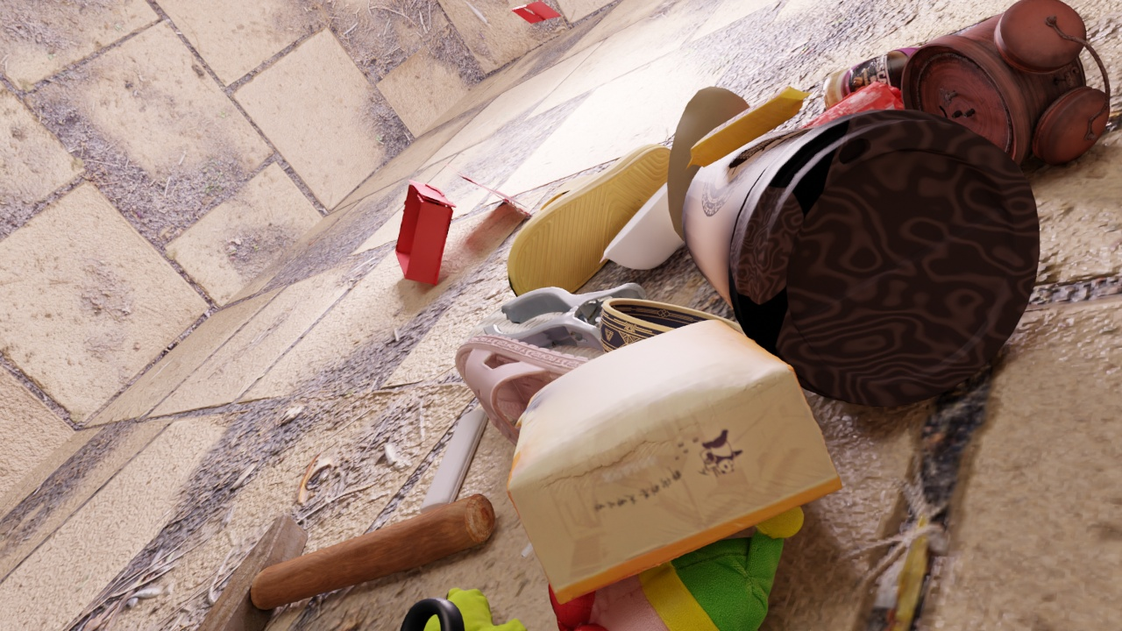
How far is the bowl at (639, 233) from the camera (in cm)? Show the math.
Edge pixels: (667, 189), (603, 256)
Real size ≈ 9.7 cm
Size in the image = sqrt((667 - 603)^2 + (256 - 189)^2) = 93 px
Focal length ≈ 800 px
Depth = focal length * real size / size in the image = 800 * 9.7 / 93 = 83.4 cm
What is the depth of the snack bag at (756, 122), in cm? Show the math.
Edge pixels: (689, 161), (809, 93)
Real size ≈ 9.4 cm
Size in the image = sqrt((809 - 689)^2 + (161 - 93)^2) = 138 px
Depth = focal length * real size / size in the image = 800 * 9.4 / 138 = 54.5 cm
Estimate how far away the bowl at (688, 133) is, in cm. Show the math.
Edge pixels: (739, 95), (673, 227)
Real size ≈ 14.3 cm
Size in the image = sqrt((739 - 673)^2 + (227 - 95)^2) = 148 px
Depth = focal length * real size / size in the image = 800 * 14.3 / 148 = 77.3 cm
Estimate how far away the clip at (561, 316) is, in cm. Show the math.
Edge pixels: (477, 333), (645, 294)
Real size ≈ 15.7 cm
Size in the image = sqrt((645 - 477)^2 + (333 - 294)^2) = 172 px
Depth = focal length * real size / size in the image = 800 * 15.7 / 172 = 73.0 cm
